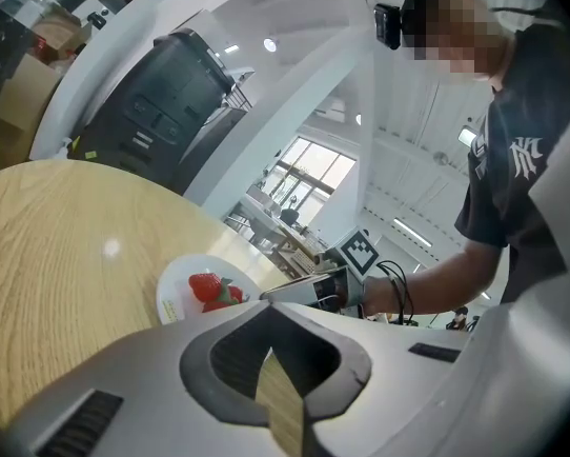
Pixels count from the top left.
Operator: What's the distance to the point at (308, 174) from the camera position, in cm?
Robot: I'd say 556.4 cm.
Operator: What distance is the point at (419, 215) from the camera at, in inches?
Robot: Maybe 120.0 in.
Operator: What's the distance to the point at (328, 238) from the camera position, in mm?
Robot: That's 5009 mm.
